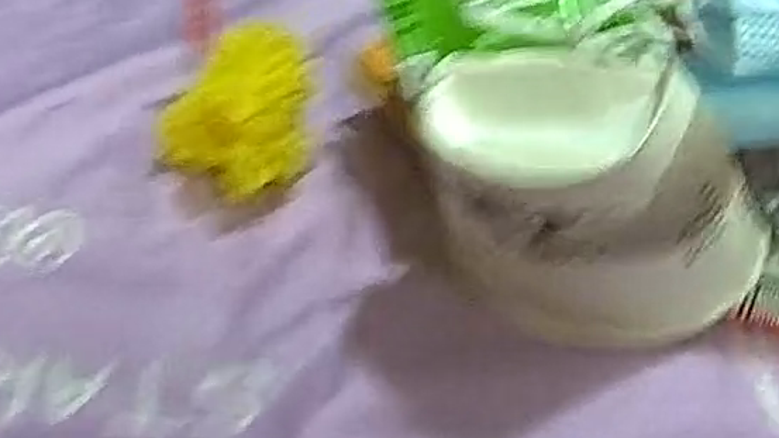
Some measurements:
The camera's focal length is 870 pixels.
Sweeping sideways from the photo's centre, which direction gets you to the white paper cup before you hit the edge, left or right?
Right.
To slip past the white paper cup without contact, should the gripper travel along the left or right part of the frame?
Left.
